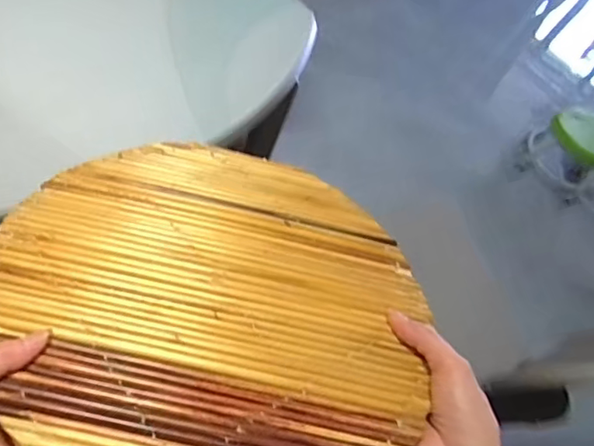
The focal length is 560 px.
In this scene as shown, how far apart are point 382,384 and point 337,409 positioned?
0.041 m

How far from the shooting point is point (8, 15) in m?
0.763

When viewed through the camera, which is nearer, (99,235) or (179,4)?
(99,235)

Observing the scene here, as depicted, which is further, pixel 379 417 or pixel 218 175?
pixel 218 175

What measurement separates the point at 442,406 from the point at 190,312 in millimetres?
172

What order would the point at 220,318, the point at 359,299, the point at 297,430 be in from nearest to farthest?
1. the point at 297,430
2. the point at 220,318
3. the point at 359,299

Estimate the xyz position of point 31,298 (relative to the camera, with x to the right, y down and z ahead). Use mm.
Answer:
(-173, 50, 350)

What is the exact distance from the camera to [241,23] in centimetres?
90.3

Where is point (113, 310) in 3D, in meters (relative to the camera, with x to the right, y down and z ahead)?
(-0.122, 0.058, 0.365)

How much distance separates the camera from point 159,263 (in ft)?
1.329

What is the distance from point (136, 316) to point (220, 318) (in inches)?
2.24

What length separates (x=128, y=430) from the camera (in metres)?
0.312

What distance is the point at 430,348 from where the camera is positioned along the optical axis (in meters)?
0.403

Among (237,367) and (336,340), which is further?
(336,340)

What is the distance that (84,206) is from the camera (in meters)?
0.419

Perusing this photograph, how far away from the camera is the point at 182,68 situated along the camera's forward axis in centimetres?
83.2

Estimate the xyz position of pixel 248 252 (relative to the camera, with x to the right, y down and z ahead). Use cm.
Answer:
(-3.9, 2.2, 43.1)

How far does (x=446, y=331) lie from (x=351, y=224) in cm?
216.3

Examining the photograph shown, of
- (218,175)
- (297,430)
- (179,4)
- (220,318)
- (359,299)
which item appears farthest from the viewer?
(179,4)

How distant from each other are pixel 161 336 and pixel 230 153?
0.680 feet

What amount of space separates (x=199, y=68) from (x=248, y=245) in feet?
1.613

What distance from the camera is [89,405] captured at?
1.035ft

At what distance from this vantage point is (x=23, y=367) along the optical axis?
1.037ft
